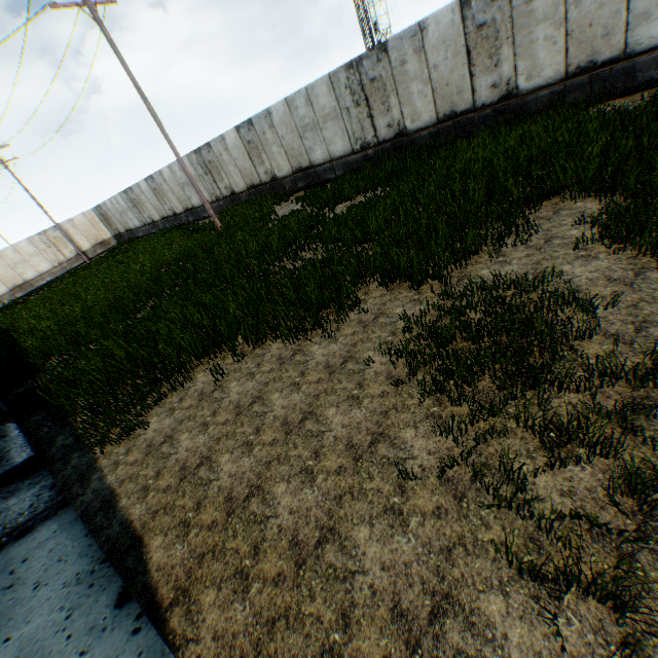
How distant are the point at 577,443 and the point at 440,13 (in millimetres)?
12675

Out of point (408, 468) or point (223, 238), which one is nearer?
point (408, 468)

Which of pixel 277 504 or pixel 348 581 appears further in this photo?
pixel 277 504

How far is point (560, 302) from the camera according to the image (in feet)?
12.6

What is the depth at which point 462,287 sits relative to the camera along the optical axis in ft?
16.1

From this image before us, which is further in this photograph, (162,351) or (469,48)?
(469,48)

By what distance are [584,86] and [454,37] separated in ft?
13.1

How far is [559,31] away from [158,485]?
45.2 feet

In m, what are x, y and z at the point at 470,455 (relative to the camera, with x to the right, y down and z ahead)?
(1.12, 1.01, 2.61)

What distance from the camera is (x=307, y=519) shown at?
2982mm

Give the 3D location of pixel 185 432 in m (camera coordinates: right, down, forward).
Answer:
(-2.05, 1.47, 4.69)

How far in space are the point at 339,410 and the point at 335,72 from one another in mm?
13602

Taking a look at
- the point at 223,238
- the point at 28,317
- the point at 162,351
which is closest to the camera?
the point at 162,351

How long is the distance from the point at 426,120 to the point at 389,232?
7.74 m

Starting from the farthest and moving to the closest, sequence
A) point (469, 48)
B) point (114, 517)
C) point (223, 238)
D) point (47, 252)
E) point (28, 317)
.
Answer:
point (47, 252) > point (28, 317) > point (223, 238) > point (469, 48) > point (114, 517)

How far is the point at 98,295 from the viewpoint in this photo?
13.6 m

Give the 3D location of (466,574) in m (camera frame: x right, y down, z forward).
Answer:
(0.94, 1.68, 2.25)

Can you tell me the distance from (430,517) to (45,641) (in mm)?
3451

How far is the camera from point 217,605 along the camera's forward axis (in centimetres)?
270

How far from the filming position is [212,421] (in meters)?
4.66

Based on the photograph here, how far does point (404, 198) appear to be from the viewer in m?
8.43

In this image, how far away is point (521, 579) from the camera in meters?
2.12

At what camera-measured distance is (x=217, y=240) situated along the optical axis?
1352 cm
